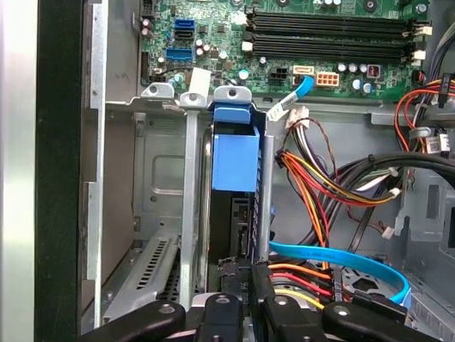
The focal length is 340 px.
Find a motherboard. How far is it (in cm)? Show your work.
Position in the image: (265, 11)
Endpoints: (140, 8), (427, 18)
Apparent size = √((427 - 140)² + (18 - 8)²) = 287 px
True size ≈ 24.5 cm
Distance from the camera = focal length × true size / apparent size = 340 × 24.5 / 287 = 29.0 cm
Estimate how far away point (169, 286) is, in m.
0.221
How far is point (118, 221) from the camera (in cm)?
25.6
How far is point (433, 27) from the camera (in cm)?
29.8
